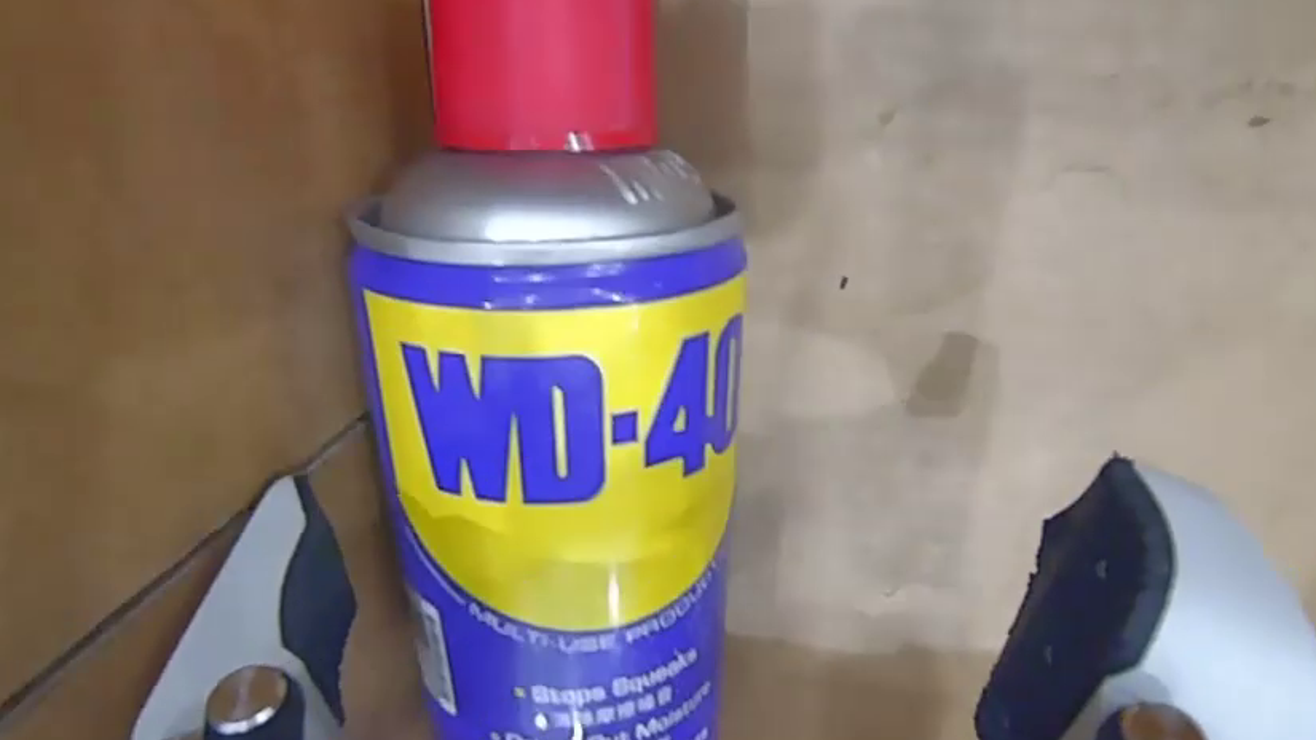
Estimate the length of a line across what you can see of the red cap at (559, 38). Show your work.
True size ≈ 3.0 cm
Edges: (431, 42), (653, 36)
Size in pixels = √((653 − 431)² + (42 − 36)²) = 222 px
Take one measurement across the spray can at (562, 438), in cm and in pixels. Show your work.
True size ≈ 5.6 cm
Edges: (378, 438), (734, 438)
Size in pixels = 734 − 378 = 356 px
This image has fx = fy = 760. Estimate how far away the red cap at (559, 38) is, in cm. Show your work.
Depth = focal length × true size ÷ size in pixels = 760 × 3.0 ÷ 222 = 10.3 cm
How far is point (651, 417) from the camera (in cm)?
10.8
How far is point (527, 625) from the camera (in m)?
0.120
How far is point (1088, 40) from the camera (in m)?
0.124
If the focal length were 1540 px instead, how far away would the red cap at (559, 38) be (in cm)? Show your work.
Depth = focal length × true size ÷ size in pixels = 1540 × 3.0 ÷ 222 = 20.8 cm
